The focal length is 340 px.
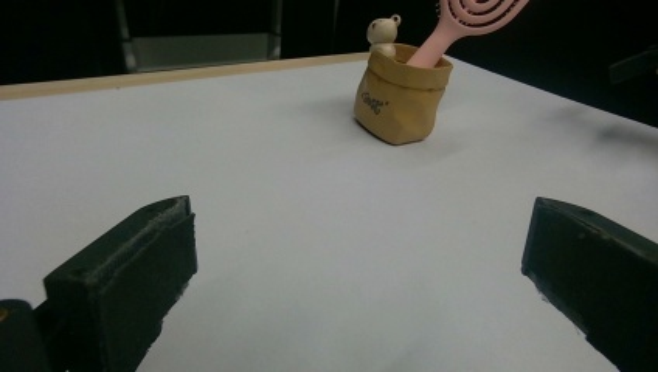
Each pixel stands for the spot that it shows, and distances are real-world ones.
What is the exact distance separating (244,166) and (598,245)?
9.02 inches

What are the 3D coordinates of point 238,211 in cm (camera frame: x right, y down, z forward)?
(-5.8, 1.7, 21.8)

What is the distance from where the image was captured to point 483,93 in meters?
0.509

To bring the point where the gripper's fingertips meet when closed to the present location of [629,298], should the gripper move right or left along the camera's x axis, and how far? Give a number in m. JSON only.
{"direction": "right", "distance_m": 0.044}

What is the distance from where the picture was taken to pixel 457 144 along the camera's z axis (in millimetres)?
351

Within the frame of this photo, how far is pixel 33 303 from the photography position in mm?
145

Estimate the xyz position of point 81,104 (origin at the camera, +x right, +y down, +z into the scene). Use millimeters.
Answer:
(-223, -73, 302)

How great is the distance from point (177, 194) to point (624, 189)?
0.402 meters

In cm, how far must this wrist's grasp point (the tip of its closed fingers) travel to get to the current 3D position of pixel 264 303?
8.7

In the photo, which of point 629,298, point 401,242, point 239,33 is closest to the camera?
point 629,298

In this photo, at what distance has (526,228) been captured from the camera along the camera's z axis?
25.1 centimetres

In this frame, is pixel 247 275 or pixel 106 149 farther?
pixel 106 149

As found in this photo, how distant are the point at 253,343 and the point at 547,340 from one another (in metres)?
0.150

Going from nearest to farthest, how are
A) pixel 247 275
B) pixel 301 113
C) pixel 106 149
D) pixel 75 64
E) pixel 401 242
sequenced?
pixel 247 275 < pixel 401 242 < pixel 106 149 < pixel 301 113 < pixel 75 64

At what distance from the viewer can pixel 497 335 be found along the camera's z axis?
0.172 m

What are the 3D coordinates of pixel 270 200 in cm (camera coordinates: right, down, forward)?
(-3.9, 1.1, 23.2)

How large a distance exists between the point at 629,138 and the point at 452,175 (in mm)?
332

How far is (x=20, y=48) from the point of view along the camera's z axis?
43.70 inches

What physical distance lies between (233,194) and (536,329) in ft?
0.650

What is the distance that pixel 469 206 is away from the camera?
10.32 inches

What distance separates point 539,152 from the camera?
1.197ft

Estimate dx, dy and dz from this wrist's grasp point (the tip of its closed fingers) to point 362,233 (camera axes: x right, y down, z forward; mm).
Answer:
(12, 25, 107)

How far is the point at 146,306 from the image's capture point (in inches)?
2.69

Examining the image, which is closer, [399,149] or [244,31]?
[399,149]

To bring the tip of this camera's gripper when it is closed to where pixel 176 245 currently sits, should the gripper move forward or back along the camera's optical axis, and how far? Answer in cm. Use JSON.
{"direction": "back", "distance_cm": 3.5}

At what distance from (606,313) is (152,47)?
69.96 inches
